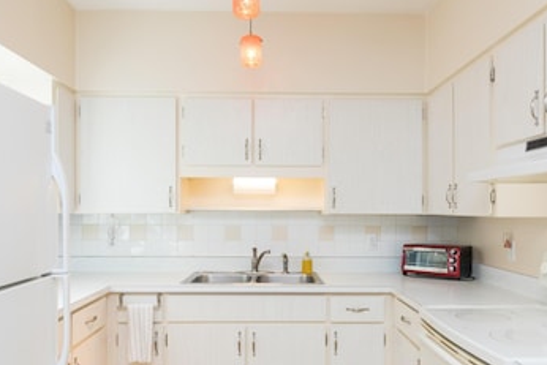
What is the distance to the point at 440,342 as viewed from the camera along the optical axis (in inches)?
67.3

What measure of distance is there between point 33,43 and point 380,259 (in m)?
2.42

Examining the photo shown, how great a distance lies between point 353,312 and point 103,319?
1396mm

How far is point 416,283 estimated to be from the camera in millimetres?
2614

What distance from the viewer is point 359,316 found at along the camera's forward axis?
8.27 feet

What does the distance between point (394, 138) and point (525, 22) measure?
1.16 meters

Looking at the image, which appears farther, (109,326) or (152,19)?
(152,19)

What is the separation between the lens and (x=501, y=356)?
4.10 ft

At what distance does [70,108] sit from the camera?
9.34 ft

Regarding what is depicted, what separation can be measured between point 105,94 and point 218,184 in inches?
35.7

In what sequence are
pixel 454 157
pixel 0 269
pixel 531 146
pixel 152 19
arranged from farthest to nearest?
1. pixel 152 19
2. pixel 454 157
3. pixel 531 146
4. pixel 0 269

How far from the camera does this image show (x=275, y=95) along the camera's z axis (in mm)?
2920

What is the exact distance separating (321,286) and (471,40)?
4.93ft

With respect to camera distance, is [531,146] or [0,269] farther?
[531,146]

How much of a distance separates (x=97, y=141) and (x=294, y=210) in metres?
1.33

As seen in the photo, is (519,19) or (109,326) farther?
(109,326)

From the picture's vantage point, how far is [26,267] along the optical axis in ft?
3.95

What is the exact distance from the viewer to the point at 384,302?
2.52 meters

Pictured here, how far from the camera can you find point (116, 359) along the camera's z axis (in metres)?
2.48

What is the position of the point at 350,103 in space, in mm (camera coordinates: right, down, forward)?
(492, -492, 2925)

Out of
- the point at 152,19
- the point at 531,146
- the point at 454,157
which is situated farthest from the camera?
the point at 152,19

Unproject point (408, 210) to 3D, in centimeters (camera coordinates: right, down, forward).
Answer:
(87, 19, 287)

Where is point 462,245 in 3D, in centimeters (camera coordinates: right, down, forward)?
(120, 41, 280)
